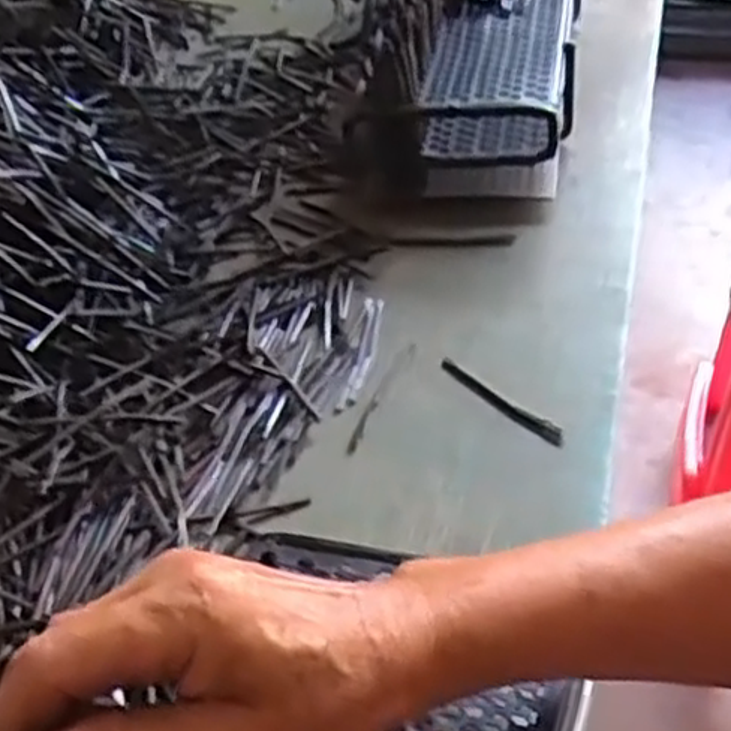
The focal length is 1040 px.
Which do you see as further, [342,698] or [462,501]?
[462,501]

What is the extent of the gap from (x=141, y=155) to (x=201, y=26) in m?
0.336

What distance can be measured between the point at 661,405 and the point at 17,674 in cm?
132.2

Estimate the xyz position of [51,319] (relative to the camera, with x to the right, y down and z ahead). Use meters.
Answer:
(-0.197, -0.028, 0.657)

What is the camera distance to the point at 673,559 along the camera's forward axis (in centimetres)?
31.3

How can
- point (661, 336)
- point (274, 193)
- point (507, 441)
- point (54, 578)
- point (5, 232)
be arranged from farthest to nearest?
1. point (661, 336)
2. point (274, 193)
3. point (5, 232)
4. point (507, 441)
5. point (54, 578)

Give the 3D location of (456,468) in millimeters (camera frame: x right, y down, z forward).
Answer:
(50, 57, 567)

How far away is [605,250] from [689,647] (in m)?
0.439

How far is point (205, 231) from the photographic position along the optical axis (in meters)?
0.763

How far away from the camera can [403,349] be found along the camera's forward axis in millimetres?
651

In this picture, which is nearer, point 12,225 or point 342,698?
point 342,698

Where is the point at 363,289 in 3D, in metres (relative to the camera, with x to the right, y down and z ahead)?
(-0.001, -0.050, 0.698)

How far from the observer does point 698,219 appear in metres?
1.883

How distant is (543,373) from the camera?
24.43 inches

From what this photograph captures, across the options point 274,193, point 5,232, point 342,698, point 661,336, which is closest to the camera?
point 342,698

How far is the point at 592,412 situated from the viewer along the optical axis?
0.592 m

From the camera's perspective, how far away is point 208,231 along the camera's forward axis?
2.514ft

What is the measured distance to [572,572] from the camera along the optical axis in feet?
1.027

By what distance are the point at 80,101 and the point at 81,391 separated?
1.275 ft

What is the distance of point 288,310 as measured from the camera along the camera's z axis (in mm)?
681

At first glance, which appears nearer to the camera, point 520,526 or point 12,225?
point 520,526

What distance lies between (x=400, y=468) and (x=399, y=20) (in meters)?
0.359

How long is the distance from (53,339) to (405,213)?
266 millimetres
